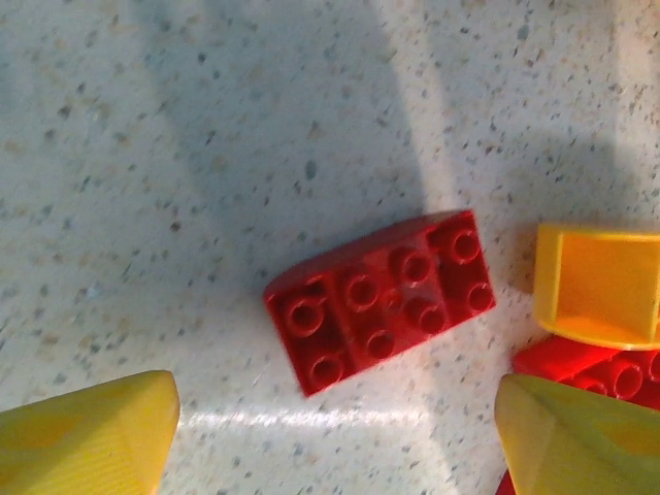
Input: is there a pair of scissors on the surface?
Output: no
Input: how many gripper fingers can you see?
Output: two
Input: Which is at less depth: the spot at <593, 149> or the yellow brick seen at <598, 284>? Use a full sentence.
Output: Between the yellow brick seen at <598, 284> and the spot at <593, 149>, the nearer to the camera turns out to be the yellow brick seen at <598, 284>.
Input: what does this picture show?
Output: a robot gripper's yellow fingers over a speckled surface with some red toy bricks and a hollow yellow one on it.
